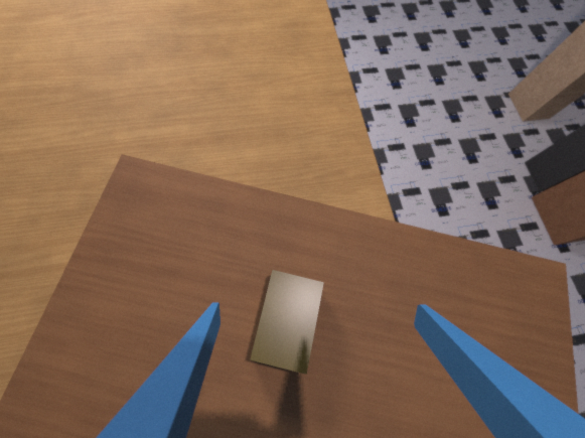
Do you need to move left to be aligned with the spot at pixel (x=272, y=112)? yes
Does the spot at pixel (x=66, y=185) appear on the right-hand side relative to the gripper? no
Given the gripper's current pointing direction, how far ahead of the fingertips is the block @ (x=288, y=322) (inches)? 5.2 in in the pointing direction.
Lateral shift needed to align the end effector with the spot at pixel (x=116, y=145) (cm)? Roughly 24.1 cm left for the spot at pixel (x=116, y=145).
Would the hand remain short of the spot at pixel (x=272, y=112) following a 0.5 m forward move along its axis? no
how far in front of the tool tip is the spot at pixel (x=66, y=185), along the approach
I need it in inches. The spot at pixel (x=66, y=185): 9.7 in.
